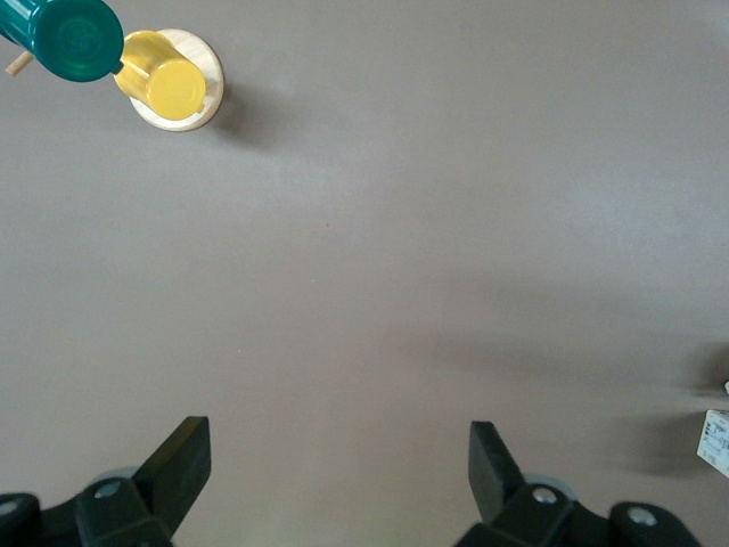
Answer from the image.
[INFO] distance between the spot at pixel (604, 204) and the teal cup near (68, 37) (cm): 61.2
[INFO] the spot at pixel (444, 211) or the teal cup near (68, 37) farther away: spot at pixel (444, 211)
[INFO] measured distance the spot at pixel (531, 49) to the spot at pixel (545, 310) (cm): 34.9
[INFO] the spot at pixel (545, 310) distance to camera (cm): 62.1
